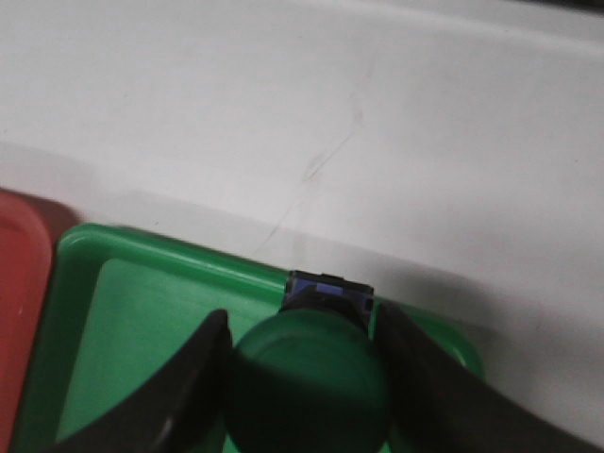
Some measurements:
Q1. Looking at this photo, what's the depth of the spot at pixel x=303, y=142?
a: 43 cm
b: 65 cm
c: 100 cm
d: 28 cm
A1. d

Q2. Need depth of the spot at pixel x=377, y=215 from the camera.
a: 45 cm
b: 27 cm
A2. b

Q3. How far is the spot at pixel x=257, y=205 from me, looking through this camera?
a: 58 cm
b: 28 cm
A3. b

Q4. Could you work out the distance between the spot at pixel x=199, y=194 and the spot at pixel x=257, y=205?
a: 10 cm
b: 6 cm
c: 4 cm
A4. c

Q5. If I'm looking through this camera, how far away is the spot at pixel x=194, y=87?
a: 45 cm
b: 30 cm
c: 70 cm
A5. b

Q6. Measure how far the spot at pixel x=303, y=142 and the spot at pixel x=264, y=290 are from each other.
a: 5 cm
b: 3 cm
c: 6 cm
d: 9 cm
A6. d

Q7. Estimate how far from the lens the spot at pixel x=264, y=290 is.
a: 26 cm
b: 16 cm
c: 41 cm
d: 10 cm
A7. a

